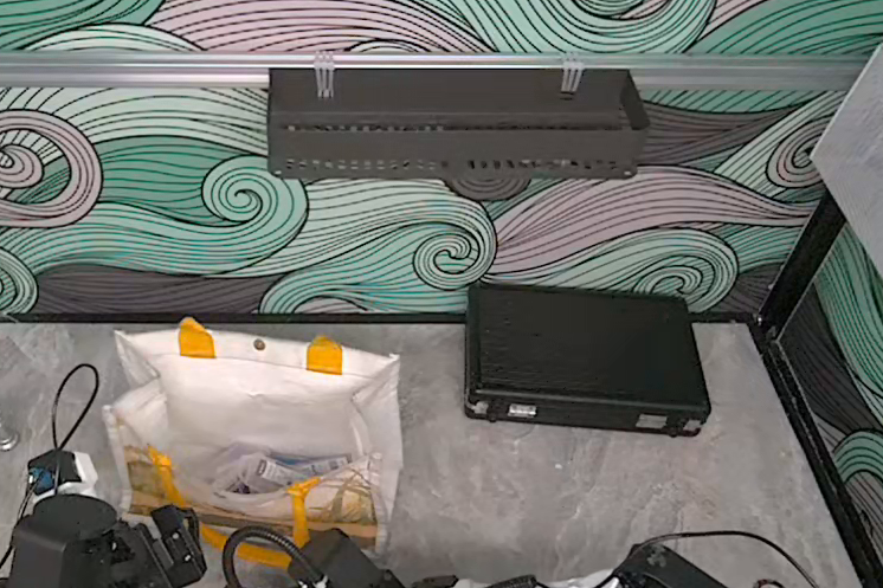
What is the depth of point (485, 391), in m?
1.08
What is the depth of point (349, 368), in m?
0.91
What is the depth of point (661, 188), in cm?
111.9
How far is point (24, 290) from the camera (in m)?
1.25
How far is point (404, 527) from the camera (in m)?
1.02
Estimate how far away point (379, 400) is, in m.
0.92
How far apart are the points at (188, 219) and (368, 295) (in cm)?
28.3
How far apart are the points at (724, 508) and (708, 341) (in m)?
0.28
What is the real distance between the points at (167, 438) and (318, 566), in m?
0.30
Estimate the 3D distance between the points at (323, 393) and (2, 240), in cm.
54.6
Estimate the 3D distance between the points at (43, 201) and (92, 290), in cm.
15.2
